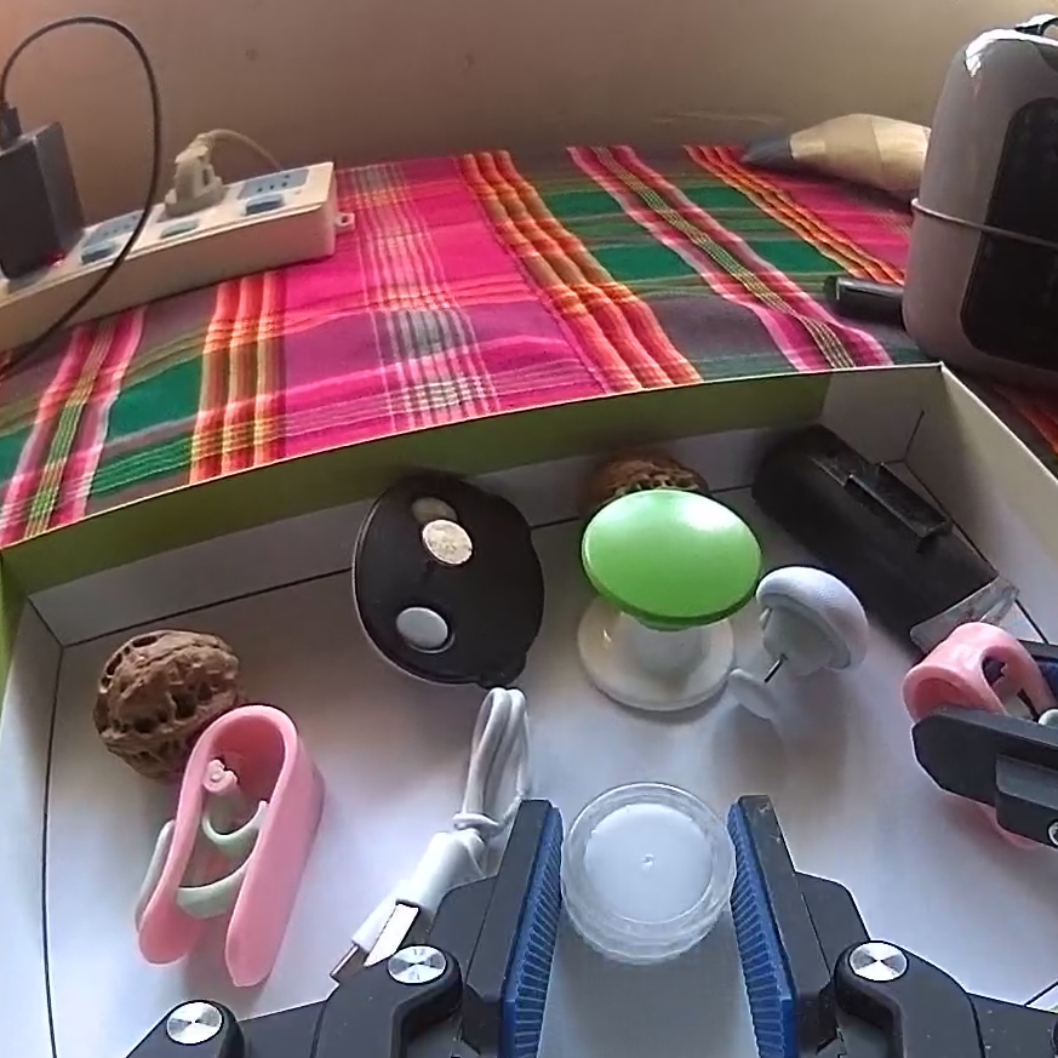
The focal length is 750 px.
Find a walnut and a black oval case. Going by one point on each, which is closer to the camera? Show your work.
Walnut: pixel (166, 684), depth ≈ 11.3 cm
Black oval case: pixel (490, 601), depth ≈ 14.3 cm
Depths: 11.3 < 14.3
Answer: walnut
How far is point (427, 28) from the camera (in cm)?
34.6
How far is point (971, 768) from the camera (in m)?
0.128
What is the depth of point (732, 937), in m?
0.123
